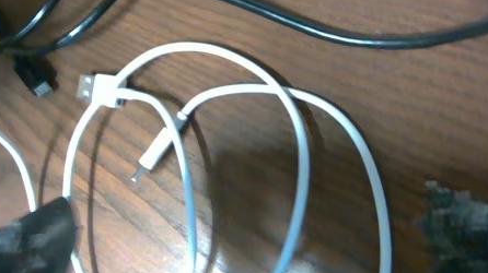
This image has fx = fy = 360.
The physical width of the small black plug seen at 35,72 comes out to 0.015 metres.
